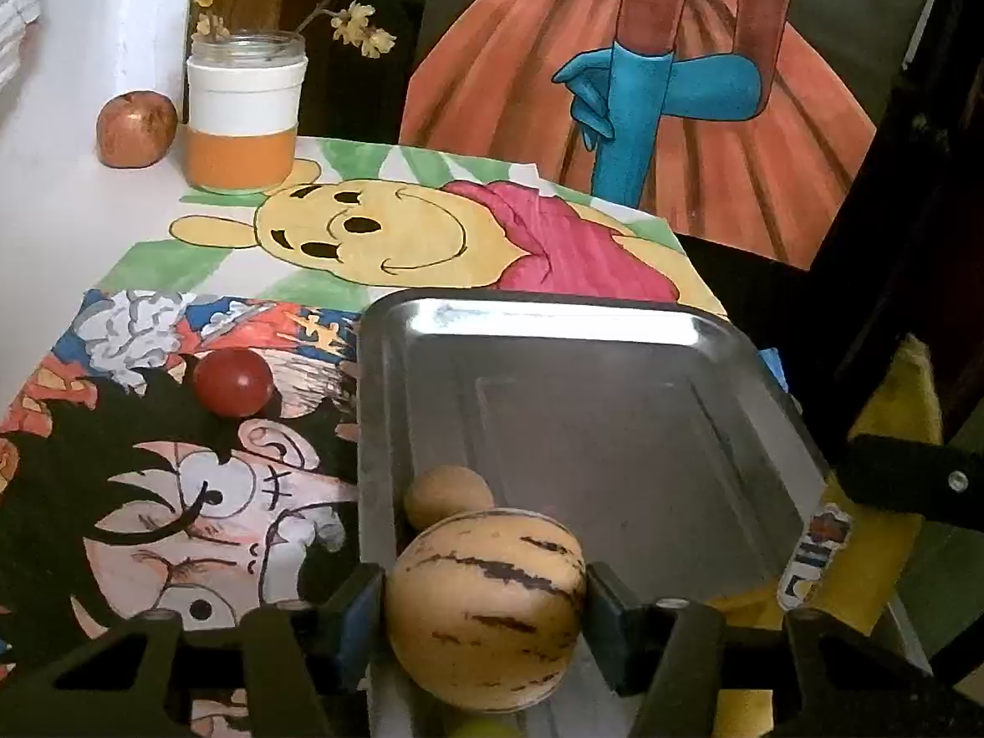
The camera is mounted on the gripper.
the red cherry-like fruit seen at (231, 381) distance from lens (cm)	22.2
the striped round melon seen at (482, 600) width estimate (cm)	4.4
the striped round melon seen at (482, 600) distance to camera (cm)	12.6
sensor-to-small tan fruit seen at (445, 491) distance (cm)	19.8
